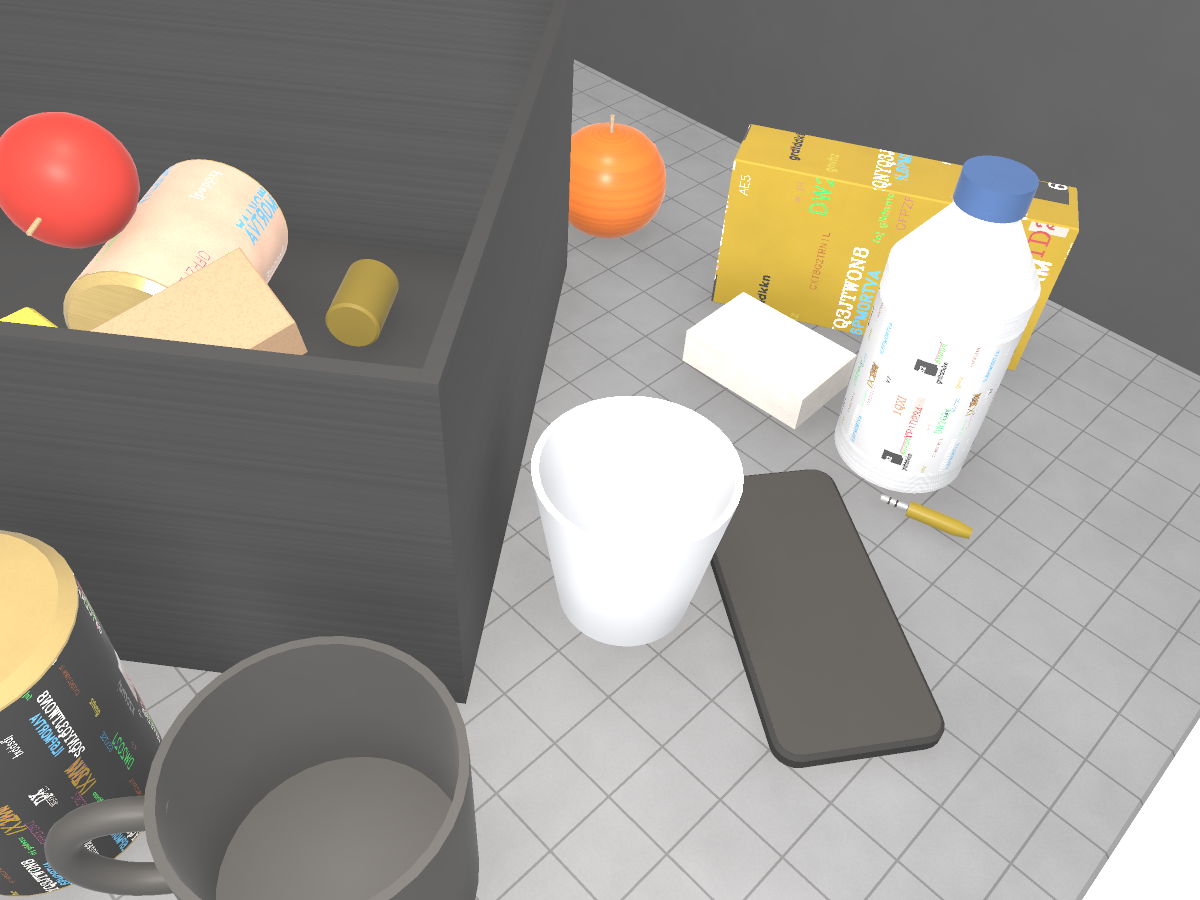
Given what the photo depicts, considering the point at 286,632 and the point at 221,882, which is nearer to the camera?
the point at 221,882

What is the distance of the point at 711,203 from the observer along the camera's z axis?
0.663 m

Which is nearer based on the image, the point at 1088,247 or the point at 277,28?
the point at 277,28

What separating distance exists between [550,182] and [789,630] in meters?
0.235

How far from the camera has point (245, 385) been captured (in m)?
0.282

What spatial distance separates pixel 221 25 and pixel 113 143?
101 mm

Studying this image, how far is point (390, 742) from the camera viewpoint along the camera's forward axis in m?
0.362

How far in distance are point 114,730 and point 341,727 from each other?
0.074 meters

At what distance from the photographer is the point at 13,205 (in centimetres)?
44.5

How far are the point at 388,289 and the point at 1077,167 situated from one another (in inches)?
20.51

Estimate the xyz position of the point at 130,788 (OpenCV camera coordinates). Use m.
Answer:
(-0.158, 0.114, 0.335)

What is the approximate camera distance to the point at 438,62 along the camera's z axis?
516 millimetres

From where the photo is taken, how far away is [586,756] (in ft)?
1.253

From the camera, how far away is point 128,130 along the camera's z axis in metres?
0.565

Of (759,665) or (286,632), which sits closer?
(286,632)

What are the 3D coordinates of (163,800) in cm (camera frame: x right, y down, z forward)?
(-12.6, 10.2, 28.8)

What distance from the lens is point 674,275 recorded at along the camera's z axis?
23.77 inches
